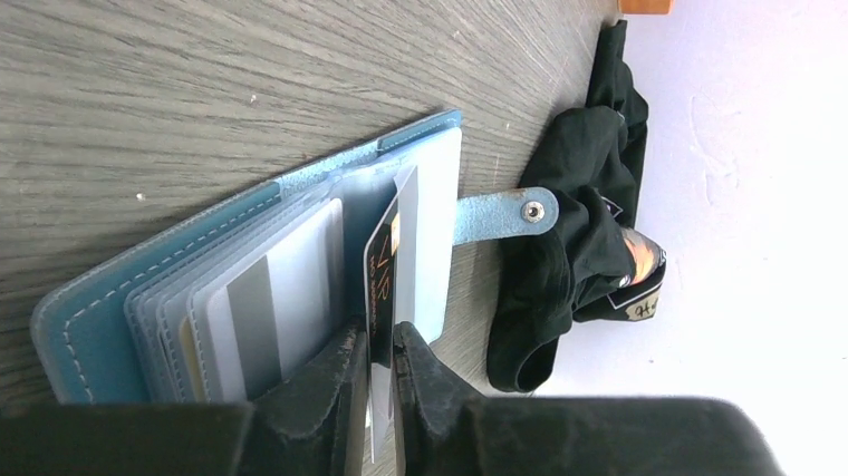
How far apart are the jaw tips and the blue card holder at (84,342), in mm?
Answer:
89 millimeters
